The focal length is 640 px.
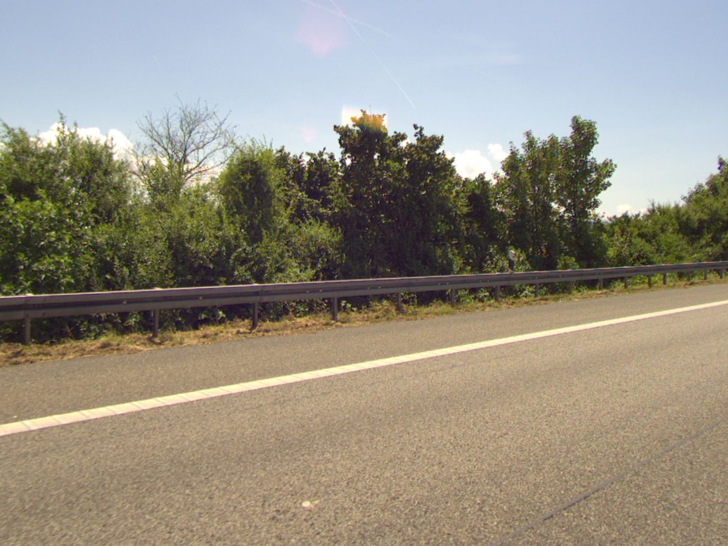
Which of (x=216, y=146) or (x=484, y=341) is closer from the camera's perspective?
(x=484, y=341)

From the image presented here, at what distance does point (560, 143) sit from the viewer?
25.0 meters

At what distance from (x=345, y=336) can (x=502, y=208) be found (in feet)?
45.1

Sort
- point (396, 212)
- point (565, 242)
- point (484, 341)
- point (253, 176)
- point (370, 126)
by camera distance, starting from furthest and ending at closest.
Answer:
1. point (565, 242)
2. point (396, 212)
3. point (370, 126)
4. point (253, 176)
5. point (484, 341)

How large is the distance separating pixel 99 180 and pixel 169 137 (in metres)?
3.58

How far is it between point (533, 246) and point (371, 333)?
14.9 m

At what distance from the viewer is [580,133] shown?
27007 millimetres

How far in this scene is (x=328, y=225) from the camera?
1652 centimetres

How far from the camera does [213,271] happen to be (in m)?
13.5

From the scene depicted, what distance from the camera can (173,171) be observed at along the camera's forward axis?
48.3 ft

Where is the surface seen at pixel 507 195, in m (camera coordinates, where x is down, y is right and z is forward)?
(-2.97, 5.59, 25.92)

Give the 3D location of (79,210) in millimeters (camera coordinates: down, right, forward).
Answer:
(-1132, -5406, 11627)

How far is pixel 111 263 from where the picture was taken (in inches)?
467

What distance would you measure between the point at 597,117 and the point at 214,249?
20.2m

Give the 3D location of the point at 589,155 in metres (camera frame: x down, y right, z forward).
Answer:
(-4.76, 9.33, 27.85)

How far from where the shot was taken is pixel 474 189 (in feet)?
71.6

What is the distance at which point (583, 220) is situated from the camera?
27943 mm

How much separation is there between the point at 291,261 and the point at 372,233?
146 inches

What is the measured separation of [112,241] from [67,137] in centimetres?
234

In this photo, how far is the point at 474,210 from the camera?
885 inches

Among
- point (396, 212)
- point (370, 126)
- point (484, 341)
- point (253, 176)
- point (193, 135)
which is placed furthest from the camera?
point (396, 212)

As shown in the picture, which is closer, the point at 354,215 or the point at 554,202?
the point at 354,215

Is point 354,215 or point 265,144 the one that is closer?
point 265,144
